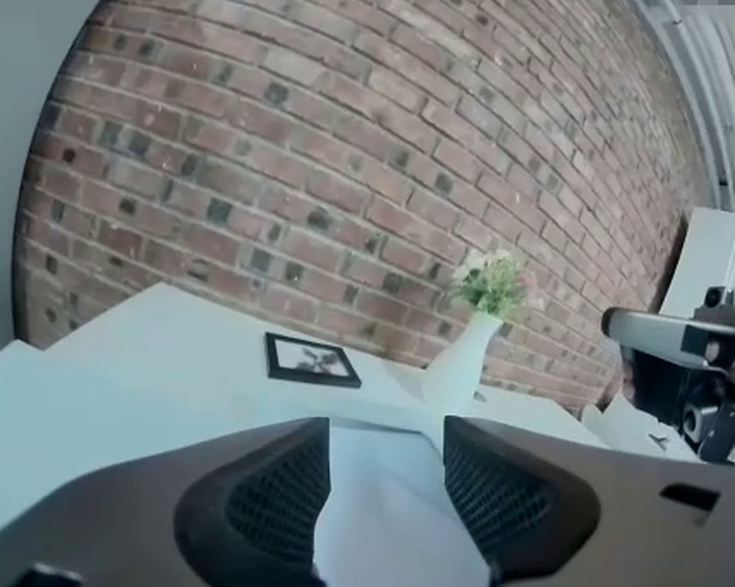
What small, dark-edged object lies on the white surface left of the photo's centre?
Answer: A black picture frame
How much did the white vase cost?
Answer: Can't tell from the photo
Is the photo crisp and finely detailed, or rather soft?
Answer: It is rather soft, with fine details slightly blurred.
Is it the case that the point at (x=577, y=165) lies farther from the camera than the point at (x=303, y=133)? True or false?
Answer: true
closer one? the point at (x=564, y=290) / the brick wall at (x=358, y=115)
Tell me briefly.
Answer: Should be the brick wall at (x=358, y=115).
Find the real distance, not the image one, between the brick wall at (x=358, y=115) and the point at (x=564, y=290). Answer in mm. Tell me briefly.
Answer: Approximately 776 millimetres.
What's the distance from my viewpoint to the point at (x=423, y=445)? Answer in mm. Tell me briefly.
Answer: I'd say 333 millimetres.
